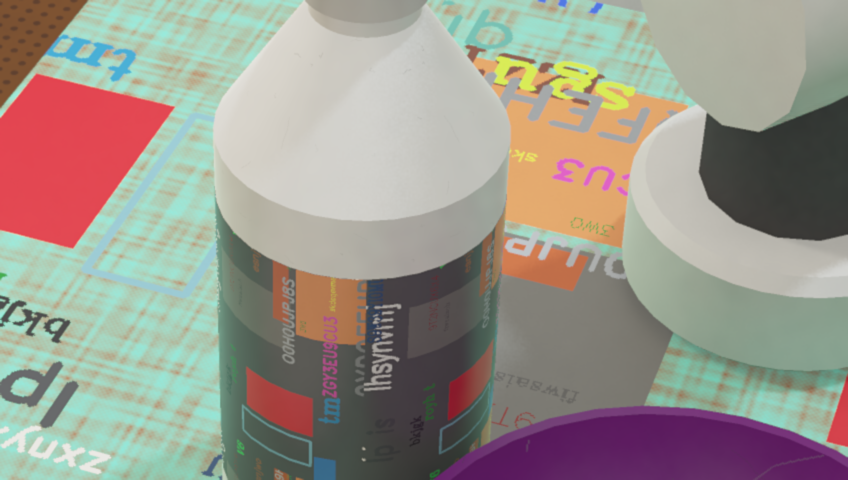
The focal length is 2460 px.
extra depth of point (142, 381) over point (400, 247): 5.0 in
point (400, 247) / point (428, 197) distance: 0.5 in
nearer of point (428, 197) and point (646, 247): point (428, 197)
